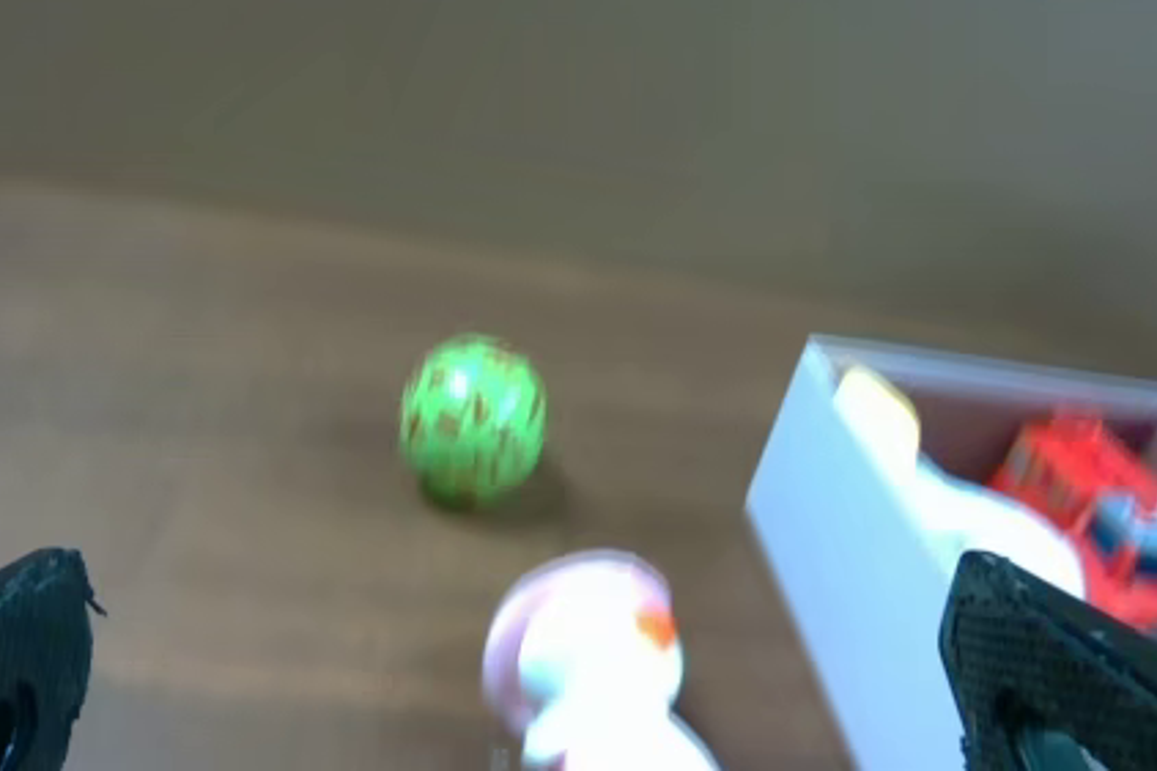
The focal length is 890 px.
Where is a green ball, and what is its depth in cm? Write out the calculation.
Location: (475, 390)
Edge pixels: (472, 336), (472, 503)
Apparent size = 503 - 336 = 167 px
Physical size ≈ 7.1 cm
Depth = focal length * physical size / apparent size = 890 * 7.1 / 167 = 37.8 cm
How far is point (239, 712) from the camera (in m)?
0.284
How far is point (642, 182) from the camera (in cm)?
62.8
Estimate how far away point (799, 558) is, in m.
0.369
